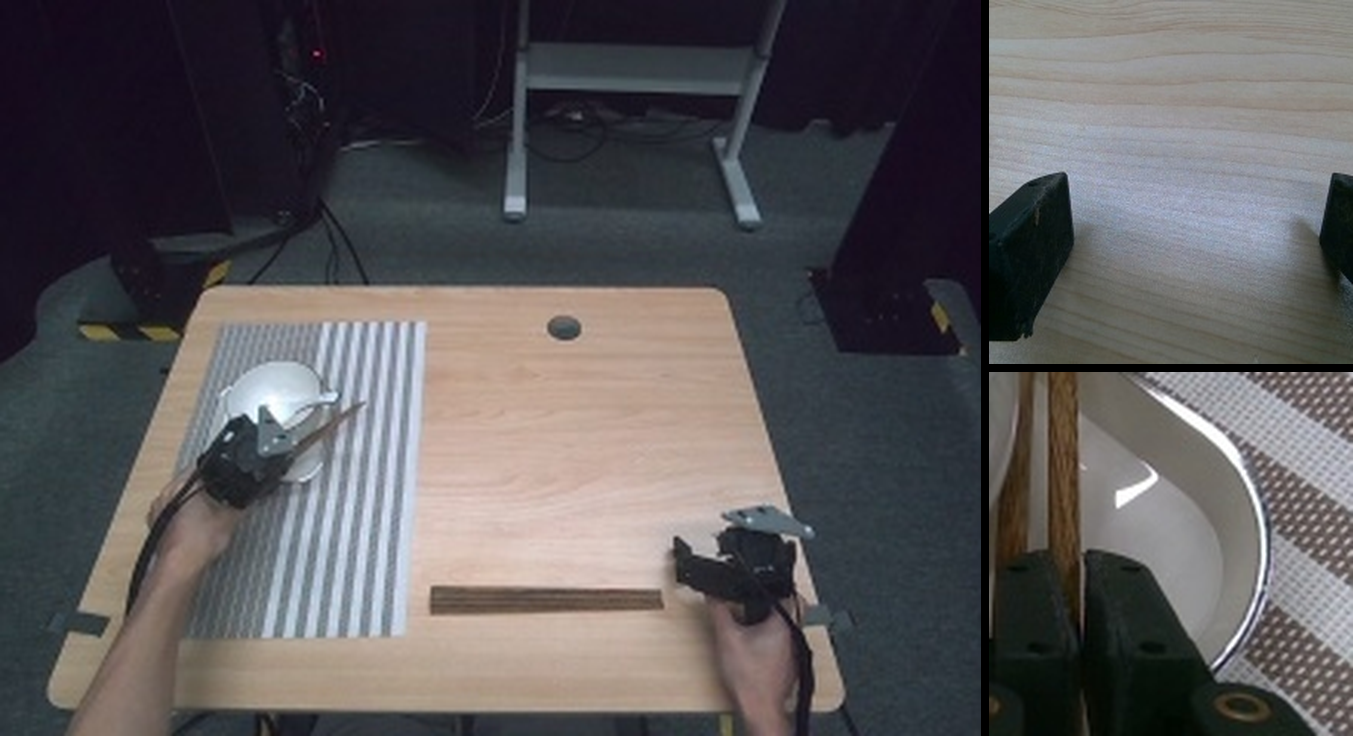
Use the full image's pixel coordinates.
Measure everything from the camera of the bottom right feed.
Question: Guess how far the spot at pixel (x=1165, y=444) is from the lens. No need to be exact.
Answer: Approx. 13 centimeters.

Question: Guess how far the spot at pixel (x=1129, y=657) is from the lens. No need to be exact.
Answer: Approx. 8 centimeters.

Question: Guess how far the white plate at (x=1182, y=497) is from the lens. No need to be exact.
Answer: Approx. 14 centimeters.

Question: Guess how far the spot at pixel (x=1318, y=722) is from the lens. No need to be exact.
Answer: Approx. 13 centimeters.

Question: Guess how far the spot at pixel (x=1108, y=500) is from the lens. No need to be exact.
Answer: Approx. 14 centimeters.

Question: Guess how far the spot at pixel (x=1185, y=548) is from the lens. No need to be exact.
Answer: Approx. 13 centimeters.

